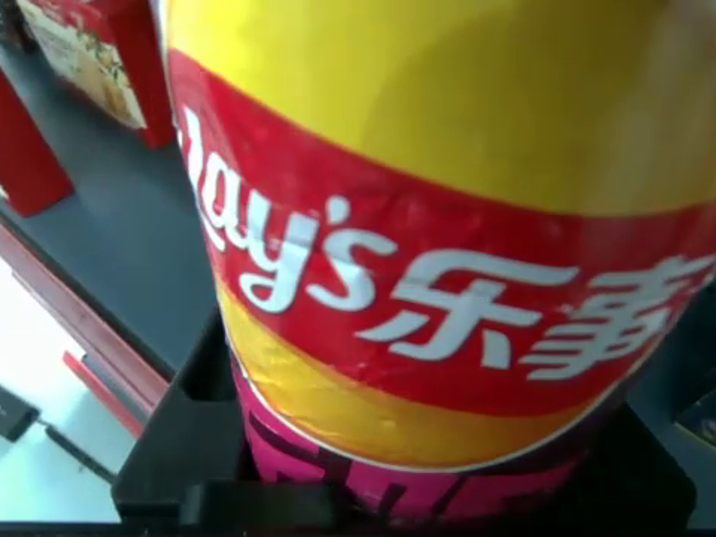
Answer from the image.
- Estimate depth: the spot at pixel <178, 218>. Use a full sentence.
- From the look of it, the spot at pixel <178, 218> is 49.1 cm from the camera.
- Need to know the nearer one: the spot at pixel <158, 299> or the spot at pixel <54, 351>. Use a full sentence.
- In this photo, of the spot at pixel <158, 299> and the spot at pixel <54, 351>, the one closer to the camera is the spot at pixel <158, 299>.
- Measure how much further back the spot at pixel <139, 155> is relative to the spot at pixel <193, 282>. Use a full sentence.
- The depth gap between the spot at pixel <193, 282> and the farther spot at pixel <139, 155> is 10.0 cm.
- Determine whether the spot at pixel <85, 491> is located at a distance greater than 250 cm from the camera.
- No
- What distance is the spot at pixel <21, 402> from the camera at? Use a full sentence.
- The camera sees the spot at pixel <21, 402> at a depth of 149.8 cm.
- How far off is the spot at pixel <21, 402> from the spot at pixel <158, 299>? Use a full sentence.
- The spot at pixel <158, 299> and the spot at pixel <21, 402> sit about 144.4 cm from each other.
